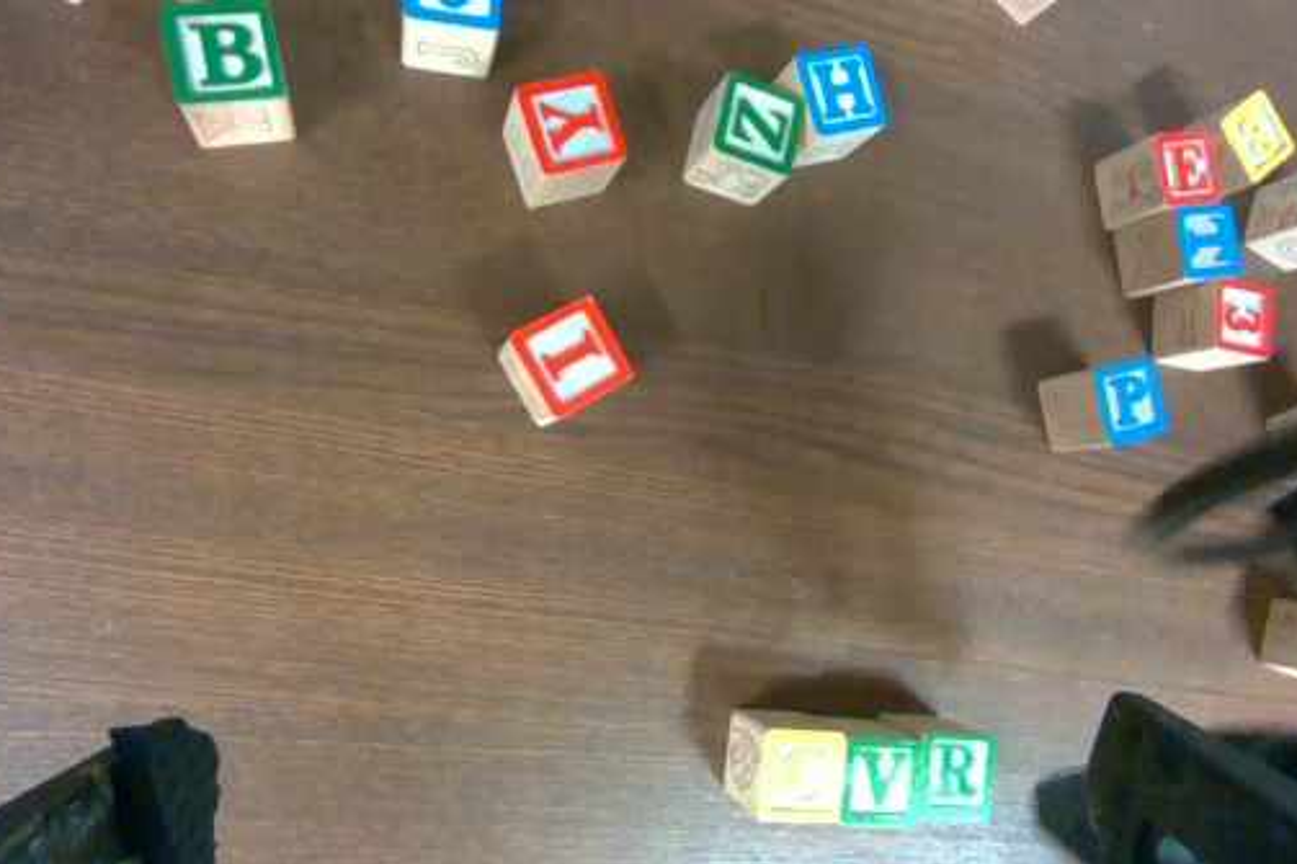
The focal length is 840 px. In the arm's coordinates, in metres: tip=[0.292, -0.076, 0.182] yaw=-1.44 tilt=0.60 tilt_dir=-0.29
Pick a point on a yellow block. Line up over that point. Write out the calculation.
Yellow block: at (1254, 130)
Spot straight below the gripper: (468, 614)
Gap right in the picture ≈ 0.321 m
Gap up in the picture ≈ 0.201 m
Picture right, in the arm's axes = (cos(yaw), sin(yaw)) = (cos(-1.44), sin(-1.44)) = (0.130, -0.991)
Picture up, in the arm's axes = (-sin(yaw), cos(yaw)) = (0.991, 0.130)
Move = gap right × picture right + gap up × picture up = 0.321 × (0.130, -0.991) + 0.201 × (0.991, 0.130) = (0.241, -0.292) m
New position = tip + move = (0.292, -0.076) + (0.241, -0.292) = (0.533, -0.368) m
Distance to move = √(0.241² + (-0.292)²) = 0.379 m
Lined up before the move (within 0.02 m)? 0.379 ≥ 0.02, so no
